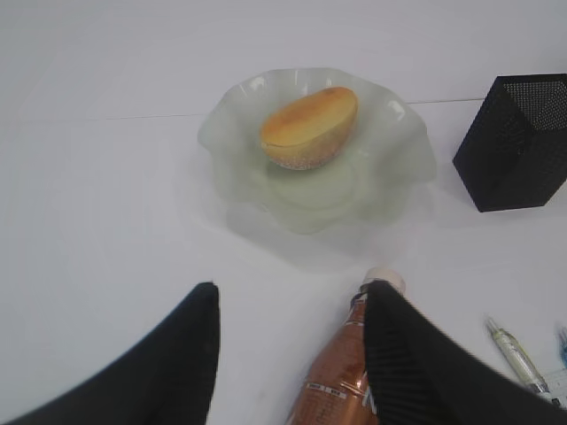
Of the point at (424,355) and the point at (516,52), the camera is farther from the point at (516,52).
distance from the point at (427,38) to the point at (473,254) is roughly 36 centimetres
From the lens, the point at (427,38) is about 63 centimetres away.
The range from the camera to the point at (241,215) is 41 centimetres.
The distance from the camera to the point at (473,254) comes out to 40 centimetres.
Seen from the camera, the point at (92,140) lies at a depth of 46 centimetres.
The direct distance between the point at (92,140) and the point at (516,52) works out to 57 centimetres.
